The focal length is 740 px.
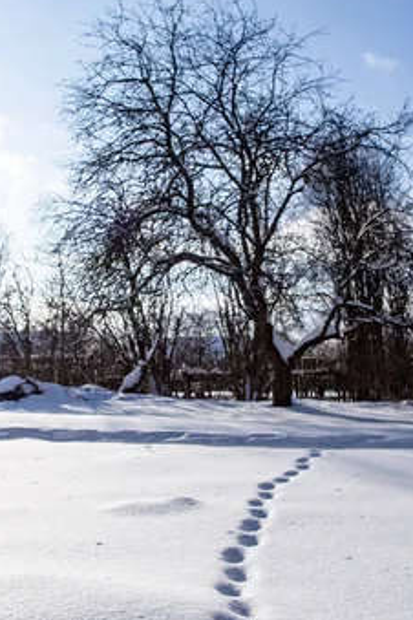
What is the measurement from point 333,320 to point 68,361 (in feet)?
25.9

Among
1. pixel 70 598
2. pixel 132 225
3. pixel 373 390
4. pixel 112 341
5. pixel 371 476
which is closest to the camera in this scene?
pixel 70 598

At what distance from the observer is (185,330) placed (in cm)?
1920

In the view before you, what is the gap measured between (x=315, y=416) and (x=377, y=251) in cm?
260

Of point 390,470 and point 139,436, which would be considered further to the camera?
point 139,436

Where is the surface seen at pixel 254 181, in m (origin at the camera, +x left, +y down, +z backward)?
(-0.66, -1.73, -10.12)

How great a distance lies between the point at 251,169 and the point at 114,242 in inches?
86.1

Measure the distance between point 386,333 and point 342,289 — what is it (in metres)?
2.21

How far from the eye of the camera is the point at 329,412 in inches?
354

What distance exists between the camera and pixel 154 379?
46.8ft

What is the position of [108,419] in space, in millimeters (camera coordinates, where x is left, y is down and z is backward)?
(989, 1111, -7507)

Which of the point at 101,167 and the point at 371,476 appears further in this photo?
the point at 101,167

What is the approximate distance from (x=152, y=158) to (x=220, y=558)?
7911mm

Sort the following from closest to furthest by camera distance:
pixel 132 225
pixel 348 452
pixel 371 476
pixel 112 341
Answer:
pixel 371 476, pixel 348 452, pixel 132 225, pixel 112 341

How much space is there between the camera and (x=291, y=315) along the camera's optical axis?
10.5m

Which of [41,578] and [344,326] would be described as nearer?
[41,578]

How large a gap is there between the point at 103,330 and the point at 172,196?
752 centimetres

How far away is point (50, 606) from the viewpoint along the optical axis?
6.10 ft

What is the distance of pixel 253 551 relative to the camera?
8.71ft

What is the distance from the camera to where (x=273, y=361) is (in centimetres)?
968

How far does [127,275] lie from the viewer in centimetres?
958

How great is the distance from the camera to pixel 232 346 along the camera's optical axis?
17.6 meters

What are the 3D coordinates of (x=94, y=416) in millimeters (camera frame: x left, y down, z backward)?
(1199, 1133, -7919)
